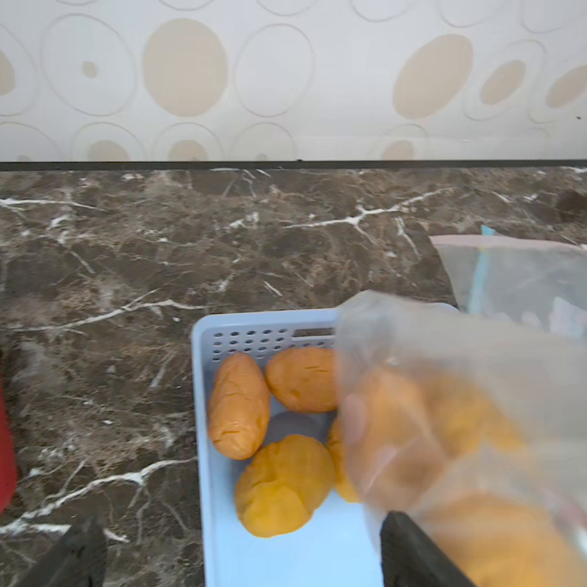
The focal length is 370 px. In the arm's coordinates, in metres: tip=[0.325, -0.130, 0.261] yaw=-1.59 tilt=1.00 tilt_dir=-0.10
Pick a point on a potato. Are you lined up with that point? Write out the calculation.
Potato: at (238, 404)
Where the gripper would land if it went straight down: (214, 544)
Gap right in the image ≈ 0.018 m
Gap up in the image ≈ 0.095 m
Image right, in the arm's axes = (cos(yaw), sin(yaw)) = (cos(-1.59), sin(-1.59)) = (-0.019, -1.000)
Image up, in the arm's axes = (-sin(yaw), cos(yaw)) = (1.000, -0.019)
Move = gap right × image right + gap up × image up = 0.018 × (-0.019, -1.000) + 0.095 × (1.000, -0.019) = (0.095, -0.020) m
Target = tip + move = (0.325, -0.130) + (0.095, -0.020) = (0.420, -0.150) m
Distance to move = √(0.095² + (-0.020)²) = 0.097 m
Lined up (within 0.02 m)? 0.097 ≥ 0.02, so no
